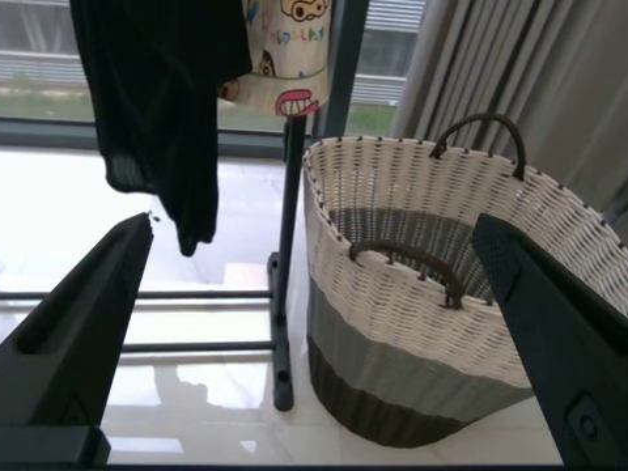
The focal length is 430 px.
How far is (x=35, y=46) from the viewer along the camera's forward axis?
1297 mm

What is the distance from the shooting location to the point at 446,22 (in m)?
1.121

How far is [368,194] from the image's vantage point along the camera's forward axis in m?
0.857

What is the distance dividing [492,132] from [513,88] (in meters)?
0.135

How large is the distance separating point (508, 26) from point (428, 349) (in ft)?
2.970

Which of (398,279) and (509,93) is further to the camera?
(509,93)

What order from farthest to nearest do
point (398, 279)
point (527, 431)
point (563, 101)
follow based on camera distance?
point (563, 101), point (527, 431), point (398, 279)

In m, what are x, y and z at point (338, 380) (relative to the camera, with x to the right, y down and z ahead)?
(0.043, 0.263, 0.776)

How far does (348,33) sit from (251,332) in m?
0.882

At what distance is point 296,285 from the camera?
3.709ft

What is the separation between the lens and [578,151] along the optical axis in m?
1.384

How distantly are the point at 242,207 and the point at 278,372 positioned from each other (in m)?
0.629

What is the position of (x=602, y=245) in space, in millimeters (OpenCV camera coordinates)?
(426, 15, 661)

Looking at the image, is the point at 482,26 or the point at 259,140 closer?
the point at 482,26

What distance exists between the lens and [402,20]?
1299 mm

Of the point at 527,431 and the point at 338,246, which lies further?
the point at 527,431

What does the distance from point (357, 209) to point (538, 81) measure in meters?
0.711

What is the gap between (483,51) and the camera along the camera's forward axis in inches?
44.72

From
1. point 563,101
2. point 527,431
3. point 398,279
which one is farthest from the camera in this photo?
point 563,101

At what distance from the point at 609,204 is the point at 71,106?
1.878m

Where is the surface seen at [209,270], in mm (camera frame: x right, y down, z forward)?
(-284, 95, 1141)

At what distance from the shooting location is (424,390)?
0.675 meters

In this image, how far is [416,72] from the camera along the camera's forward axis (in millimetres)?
1207
